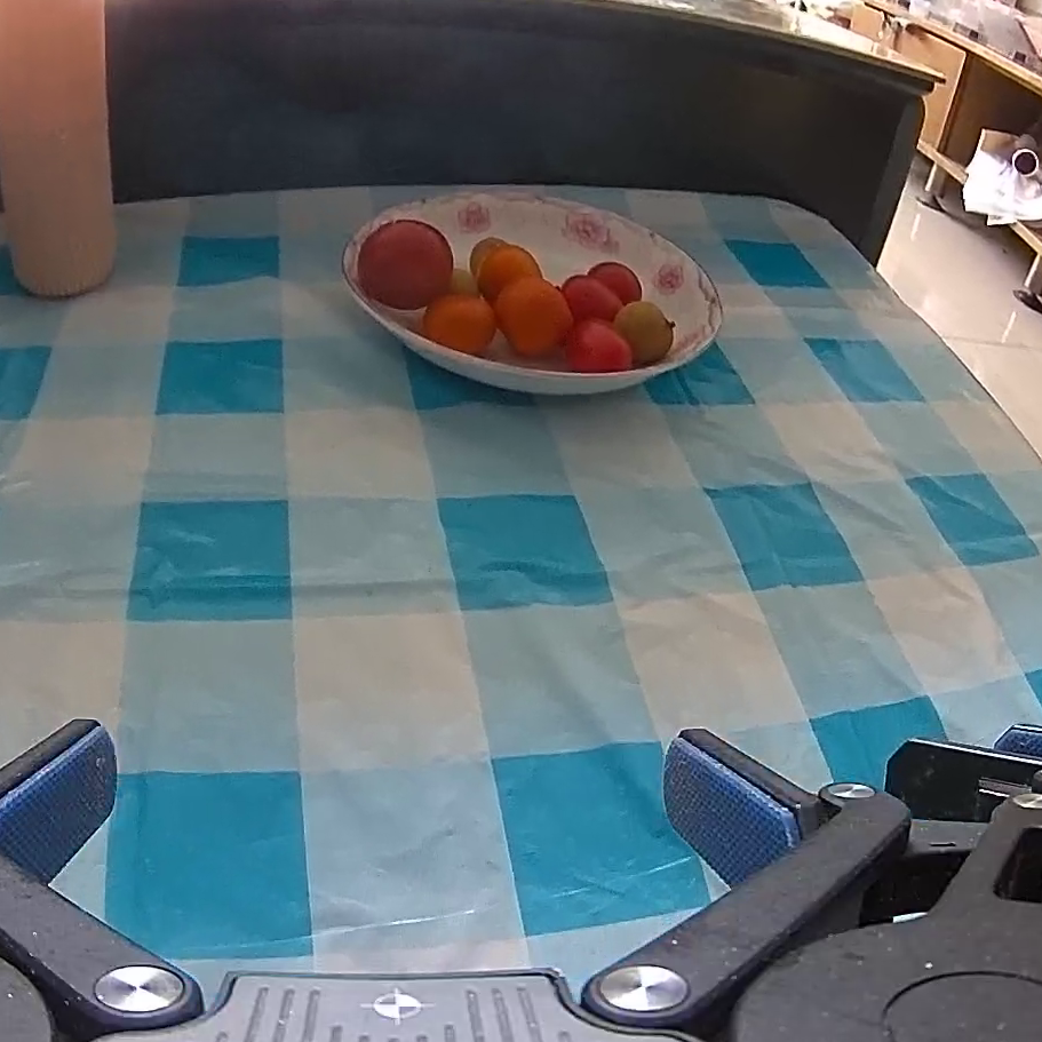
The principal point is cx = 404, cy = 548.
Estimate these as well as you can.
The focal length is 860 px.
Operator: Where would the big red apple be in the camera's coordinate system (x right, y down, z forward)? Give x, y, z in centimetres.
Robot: (0.3, -12.0, 36.1)
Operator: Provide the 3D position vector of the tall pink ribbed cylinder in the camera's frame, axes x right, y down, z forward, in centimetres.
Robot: (-15.9, -19.8, 33.7)
